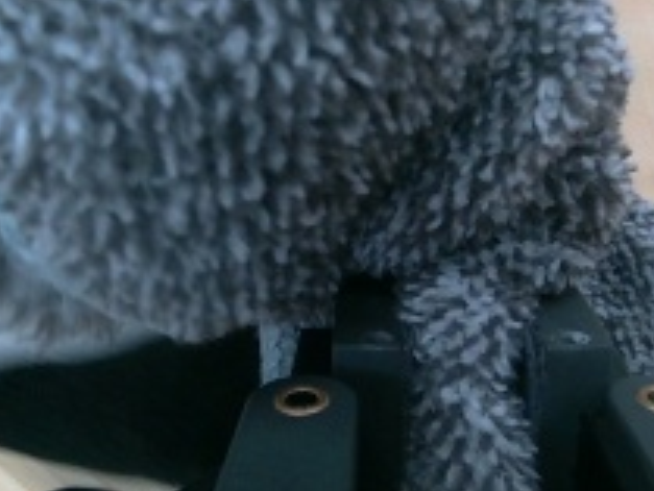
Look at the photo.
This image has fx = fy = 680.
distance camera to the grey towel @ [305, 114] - 7.6 cm
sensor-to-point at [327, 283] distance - 9.0 cm
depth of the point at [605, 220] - 8.6 cm
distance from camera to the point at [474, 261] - 8.5 cm
